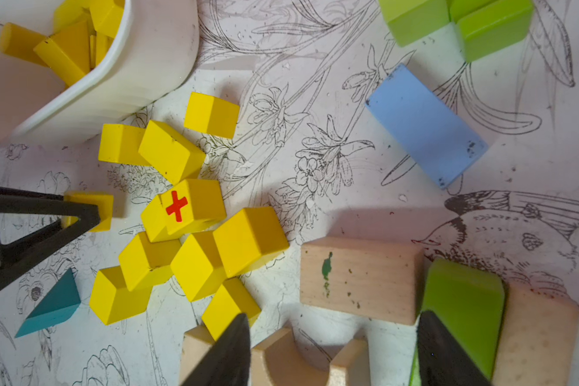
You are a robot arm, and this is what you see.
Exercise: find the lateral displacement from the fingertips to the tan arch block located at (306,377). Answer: Roughly 1.6 cm left for the tan arch block located at (306,377).
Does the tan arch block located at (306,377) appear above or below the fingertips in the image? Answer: In the image, the tan arch block located at (306,377) is below the fingertips.
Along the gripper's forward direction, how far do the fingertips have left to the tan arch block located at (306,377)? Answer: Close to 3.7 cm.
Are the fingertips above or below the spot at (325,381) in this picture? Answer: The fingertips appear above the spot at (325,381) in the picture.
